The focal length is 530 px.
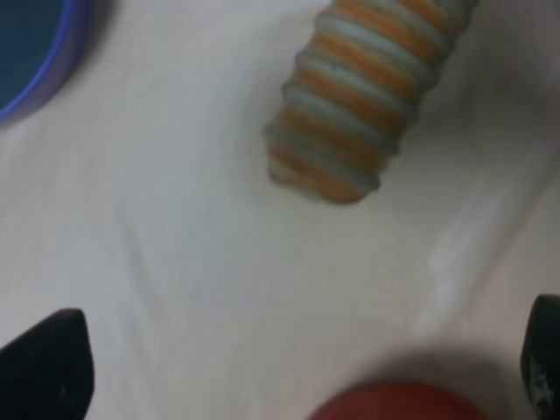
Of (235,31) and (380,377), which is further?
(380,377)

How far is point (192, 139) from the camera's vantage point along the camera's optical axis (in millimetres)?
268

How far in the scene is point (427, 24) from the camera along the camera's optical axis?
226 millimetres

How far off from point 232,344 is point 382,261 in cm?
9.3

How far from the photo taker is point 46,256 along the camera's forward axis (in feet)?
0.890

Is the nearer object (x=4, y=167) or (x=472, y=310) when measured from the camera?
(x=4, y=167)

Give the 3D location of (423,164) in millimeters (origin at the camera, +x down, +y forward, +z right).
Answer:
(-26, 278, 72)

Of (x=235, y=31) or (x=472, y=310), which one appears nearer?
(x=235, y=31)

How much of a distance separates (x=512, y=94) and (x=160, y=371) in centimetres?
23.5

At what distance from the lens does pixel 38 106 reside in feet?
0.830

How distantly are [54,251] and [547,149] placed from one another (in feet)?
0.852

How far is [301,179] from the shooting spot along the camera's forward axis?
24.3cm

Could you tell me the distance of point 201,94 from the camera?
0.869 feet

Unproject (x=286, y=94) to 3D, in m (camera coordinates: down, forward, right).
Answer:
(-0.055, 0.245, 0.001)

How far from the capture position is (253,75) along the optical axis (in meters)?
0.265

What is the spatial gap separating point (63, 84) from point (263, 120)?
0.098 meters

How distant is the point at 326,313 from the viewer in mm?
288

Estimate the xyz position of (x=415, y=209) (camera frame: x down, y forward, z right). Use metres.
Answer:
(-0.002, 0.282, 0.069)

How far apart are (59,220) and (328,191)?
137 mm

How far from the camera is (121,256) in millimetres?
274

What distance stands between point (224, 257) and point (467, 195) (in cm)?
13.2
